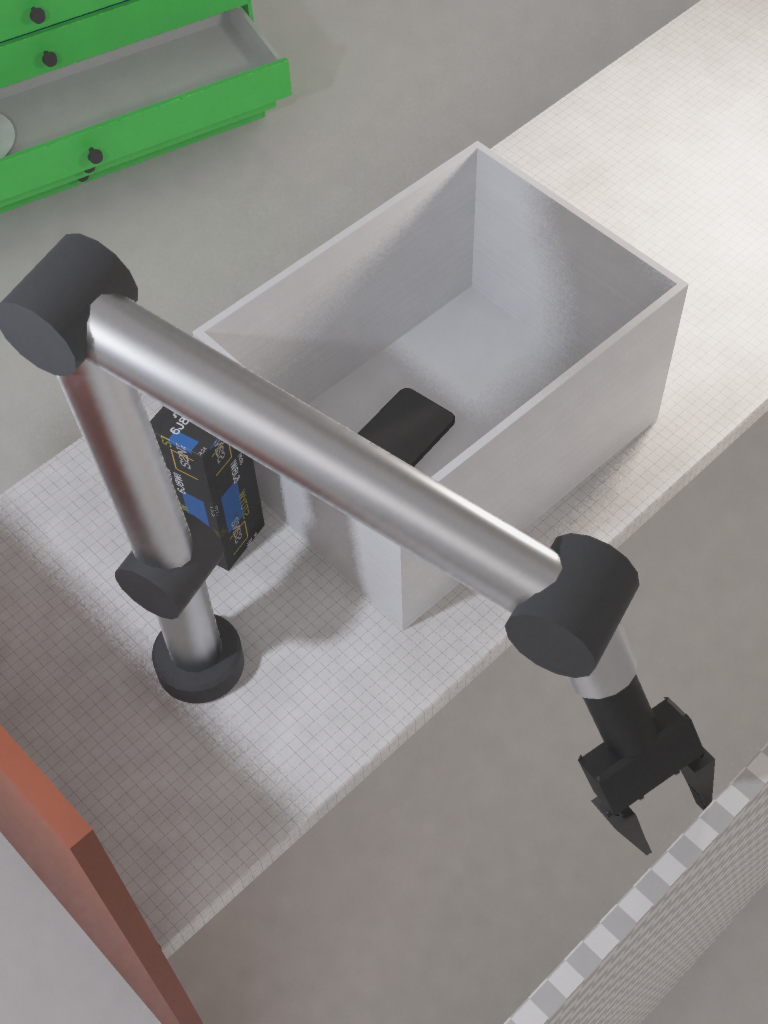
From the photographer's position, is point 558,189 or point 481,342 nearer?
point 481,342

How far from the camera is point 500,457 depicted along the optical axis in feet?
4.22

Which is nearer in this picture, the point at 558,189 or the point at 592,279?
the point at 592,279

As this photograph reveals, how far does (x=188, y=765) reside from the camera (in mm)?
1310

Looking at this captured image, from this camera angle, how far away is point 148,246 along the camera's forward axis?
2.60 m

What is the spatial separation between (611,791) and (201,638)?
1.463 feet

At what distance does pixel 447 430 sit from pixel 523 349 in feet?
0.50

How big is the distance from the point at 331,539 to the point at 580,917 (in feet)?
2.57

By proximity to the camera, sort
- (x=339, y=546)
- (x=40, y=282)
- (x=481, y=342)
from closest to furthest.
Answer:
(x=40, y=282)
(x=339, y=546)
(x=481, y=342)

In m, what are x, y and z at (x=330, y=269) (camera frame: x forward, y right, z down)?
(1.418, -0.057, -0.256)

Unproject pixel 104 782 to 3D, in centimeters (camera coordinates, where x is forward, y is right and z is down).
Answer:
(130.2, -27.1, 26.3)

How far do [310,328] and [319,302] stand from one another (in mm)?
33

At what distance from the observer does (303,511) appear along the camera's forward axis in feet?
4.59

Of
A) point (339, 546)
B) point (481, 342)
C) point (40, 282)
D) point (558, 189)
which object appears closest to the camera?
point (40, 282)

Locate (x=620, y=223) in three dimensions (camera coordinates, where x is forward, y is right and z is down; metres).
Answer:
(1.708, 0.301, -0.367)

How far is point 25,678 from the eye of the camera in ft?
4.49

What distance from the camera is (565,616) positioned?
891mm

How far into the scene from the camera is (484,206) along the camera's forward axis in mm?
1528

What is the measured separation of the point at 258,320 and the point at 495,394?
316mm

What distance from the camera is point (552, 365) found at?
1.58 metres

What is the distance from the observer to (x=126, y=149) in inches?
96.82

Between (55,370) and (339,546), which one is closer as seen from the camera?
(55,370)

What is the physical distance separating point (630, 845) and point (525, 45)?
70.76 inches
